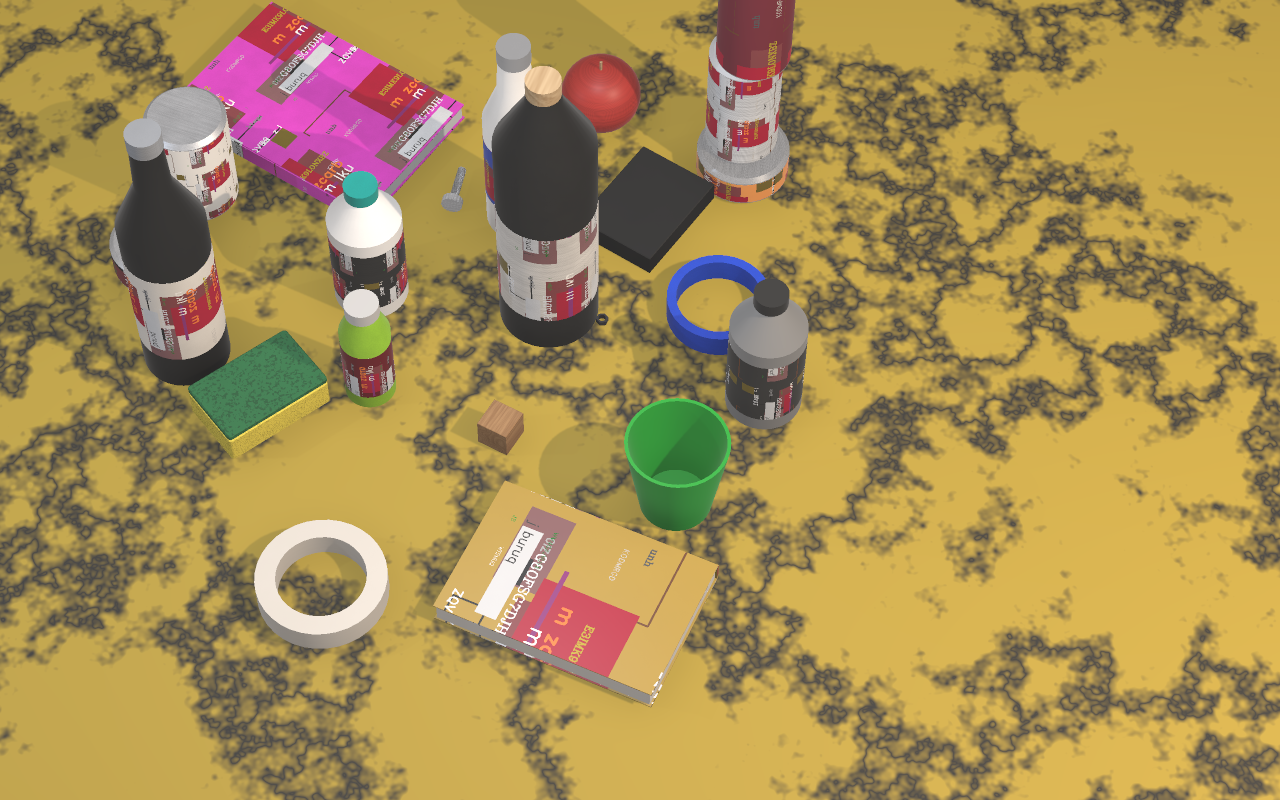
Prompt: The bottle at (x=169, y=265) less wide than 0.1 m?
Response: yep

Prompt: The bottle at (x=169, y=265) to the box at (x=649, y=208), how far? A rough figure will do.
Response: 0.5 m

